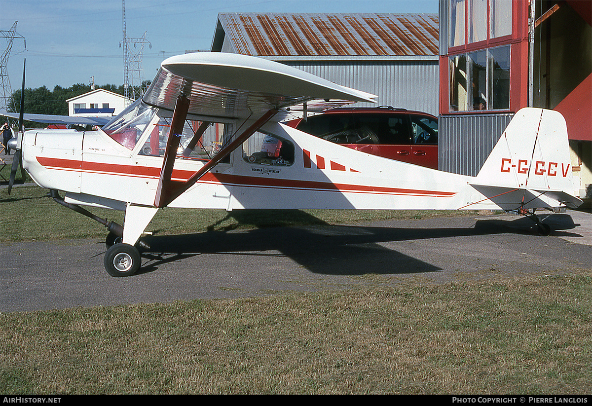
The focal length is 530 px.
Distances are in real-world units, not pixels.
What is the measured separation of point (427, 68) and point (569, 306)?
16.5 meters

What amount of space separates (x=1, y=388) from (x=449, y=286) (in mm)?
4206

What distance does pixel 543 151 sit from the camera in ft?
25.4

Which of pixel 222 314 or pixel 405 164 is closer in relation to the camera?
pixel 222 314

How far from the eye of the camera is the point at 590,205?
11.1m

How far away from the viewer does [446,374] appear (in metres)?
3.56

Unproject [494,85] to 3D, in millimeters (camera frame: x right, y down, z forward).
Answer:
(3807, -2261, 10125)

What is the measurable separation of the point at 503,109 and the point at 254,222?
5177mm

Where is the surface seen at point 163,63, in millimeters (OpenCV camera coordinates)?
(-1155, -1213, 4586)

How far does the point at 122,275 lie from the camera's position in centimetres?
631

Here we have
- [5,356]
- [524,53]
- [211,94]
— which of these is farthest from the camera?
[524,53]

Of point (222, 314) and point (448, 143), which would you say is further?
point (448, 143)

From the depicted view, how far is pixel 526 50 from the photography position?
367 inches

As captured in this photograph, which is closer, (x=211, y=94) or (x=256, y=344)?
(x=256, y=344)

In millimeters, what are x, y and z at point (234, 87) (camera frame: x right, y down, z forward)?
(-600, -1119, 5117)

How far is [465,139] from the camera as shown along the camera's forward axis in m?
10.9

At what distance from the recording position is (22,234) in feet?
29.8

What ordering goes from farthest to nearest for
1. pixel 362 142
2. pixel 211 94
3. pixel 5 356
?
1. pixel 362 142
2. pixel 211 94
3. pixel 5 356

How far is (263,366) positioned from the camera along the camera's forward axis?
3.72 metres

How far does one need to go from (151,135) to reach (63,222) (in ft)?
15.4

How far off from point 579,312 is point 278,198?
3.89 meters

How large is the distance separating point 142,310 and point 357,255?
11.3 ft

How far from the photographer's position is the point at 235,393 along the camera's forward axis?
3330 mm
